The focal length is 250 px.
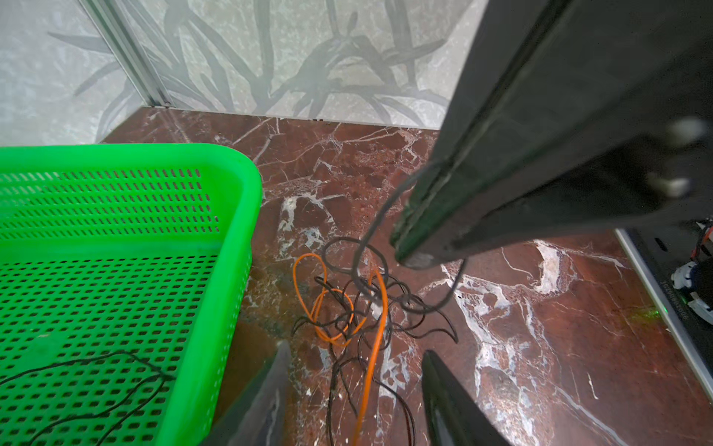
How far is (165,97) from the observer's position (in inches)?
19.66

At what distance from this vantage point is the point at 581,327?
0.731ft

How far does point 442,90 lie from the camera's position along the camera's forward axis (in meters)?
0.430

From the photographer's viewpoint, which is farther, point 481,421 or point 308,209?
point 308,209

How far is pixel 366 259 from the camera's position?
0.264m

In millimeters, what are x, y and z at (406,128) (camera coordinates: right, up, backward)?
(81, 139, -400)

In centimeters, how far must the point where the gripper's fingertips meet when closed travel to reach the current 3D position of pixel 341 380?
12.7

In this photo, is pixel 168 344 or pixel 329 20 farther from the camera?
pixel 329 20

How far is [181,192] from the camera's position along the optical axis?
236mm

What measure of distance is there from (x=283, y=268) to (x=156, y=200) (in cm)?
13.5

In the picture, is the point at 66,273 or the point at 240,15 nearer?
the point at 66,273

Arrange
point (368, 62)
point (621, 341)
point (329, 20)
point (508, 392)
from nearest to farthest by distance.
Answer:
1. point (508, 392)
2. point (621, 341)
3. point (329, 20)
4. point (368, 62)

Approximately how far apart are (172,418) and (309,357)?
11.7 cm

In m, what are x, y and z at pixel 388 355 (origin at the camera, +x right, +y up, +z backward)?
(0.028, -0.105, -0.210)

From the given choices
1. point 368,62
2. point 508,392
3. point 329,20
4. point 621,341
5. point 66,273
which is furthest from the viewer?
point 368,62

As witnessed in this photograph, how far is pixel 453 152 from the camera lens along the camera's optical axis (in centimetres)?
6.1

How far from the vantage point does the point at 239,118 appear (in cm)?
41.9

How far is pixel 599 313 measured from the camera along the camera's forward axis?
0.229 meters

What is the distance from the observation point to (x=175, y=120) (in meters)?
0.419

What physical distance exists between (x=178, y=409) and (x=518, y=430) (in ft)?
0.717

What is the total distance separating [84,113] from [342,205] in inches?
17.72

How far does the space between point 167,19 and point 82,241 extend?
1.175 ft

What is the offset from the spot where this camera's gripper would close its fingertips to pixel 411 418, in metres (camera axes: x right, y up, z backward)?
(0.043, -0.085, -0.091)

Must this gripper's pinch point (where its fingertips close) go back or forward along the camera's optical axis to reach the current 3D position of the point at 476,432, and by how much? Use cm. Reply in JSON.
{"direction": "back", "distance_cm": 3.5}

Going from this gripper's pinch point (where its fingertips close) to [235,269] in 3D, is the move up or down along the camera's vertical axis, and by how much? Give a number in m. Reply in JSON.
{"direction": "up", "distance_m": 0.024}

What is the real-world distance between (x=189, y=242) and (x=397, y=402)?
0.248 metres

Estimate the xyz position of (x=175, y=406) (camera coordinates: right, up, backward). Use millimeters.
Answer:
(-77, -74, -107)
